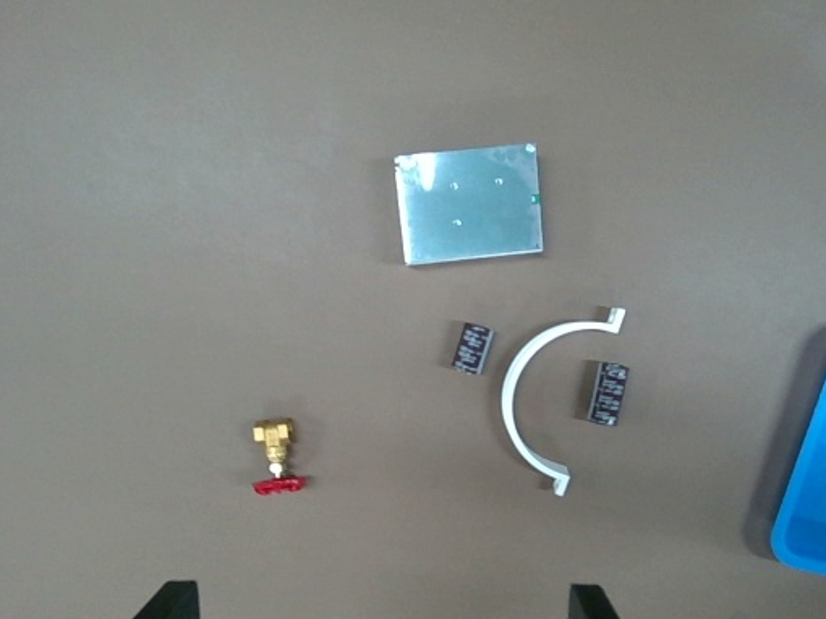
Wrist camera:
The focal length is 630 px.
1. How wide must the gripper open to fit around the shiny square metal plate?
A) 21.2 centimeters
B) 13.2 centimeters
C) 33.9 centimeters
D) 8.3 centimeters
B
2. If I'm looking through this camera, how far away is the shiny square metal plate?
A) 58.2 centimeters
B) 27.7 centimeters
A
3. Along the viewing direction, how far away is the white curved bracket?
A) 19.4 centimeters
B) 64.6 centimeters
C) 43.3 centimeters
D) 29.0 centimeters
B
